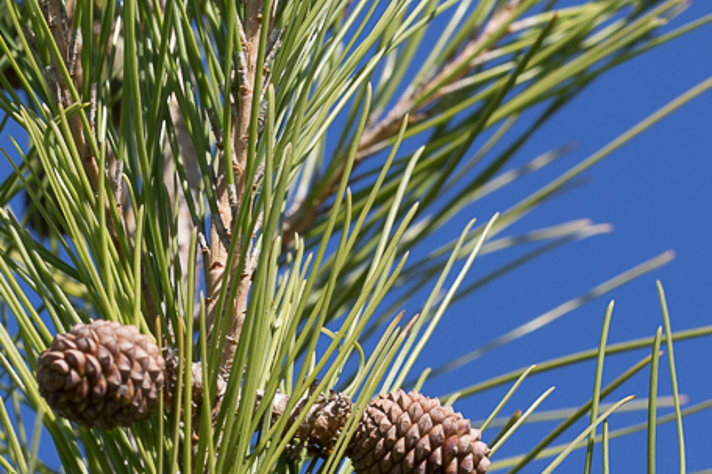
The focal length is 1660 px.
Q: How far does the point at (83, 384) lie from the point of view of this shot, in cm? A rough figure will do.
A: 47
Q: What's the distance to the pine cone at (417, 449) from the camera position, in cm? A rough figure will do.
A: 51
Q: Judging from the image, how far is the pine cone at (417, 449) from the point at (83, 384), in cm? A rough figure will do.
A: 11
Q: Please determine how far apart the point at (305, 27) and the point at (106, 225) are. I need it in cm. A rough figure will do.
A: 10
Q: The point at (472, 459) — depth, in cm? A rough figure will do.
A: 52
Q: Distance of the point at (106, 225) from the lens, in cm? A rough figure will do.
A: 54
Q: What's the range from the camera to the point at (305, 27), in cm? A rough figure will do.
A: 57
